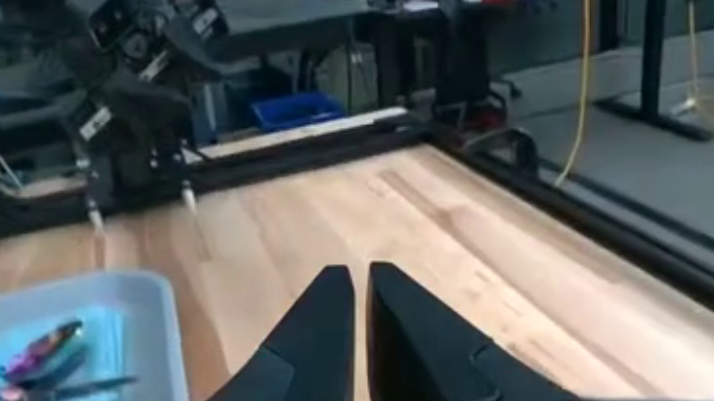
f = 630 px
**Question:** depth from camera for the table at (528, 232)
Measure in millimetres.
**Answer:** I'd say 580 mm.

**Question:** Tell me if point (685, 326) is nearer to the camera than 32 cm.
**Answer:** nope

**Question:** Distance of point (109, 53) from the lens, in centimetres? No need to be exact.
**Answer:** Around 54 cm.

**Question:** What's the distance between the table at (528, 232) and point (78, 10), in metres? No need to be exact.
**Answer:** Close to 0.44 m.

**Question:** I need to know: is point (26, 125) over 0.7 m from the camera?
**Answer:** yep

